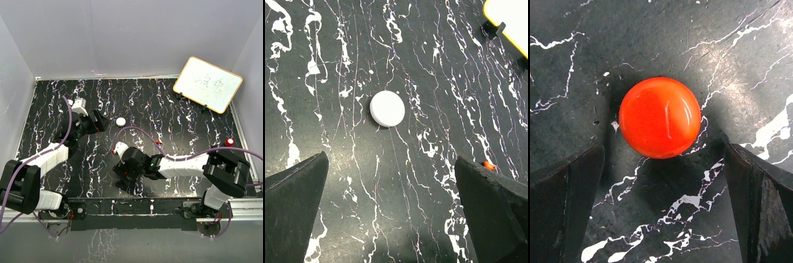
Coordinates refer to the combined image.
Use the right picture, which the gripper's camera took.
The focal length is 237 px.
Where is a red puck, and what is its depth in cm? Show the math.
Pixel: (659, 116)
Endpoints: (631, 88), (689, 147)
Apparent span = sqrt((689 - 631)^2 + (147 - 88)^2) = 83 px
True span: about 4.9 cm
Distance from the camera = focal length * true span / apparent span = 237 * 4.9 / 83 = 14.0 cm
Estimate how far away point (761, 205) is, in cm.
9.0
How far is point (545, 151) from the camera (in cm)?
16.1
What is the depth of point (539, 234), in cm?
7.6
